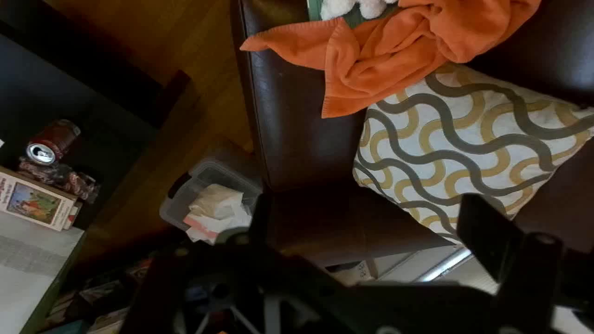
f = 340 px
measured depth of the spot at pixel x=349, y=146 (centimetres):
93
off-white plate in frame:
NO
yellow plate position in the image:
no yellow plate in this image
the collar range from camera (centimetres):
no collar in this image
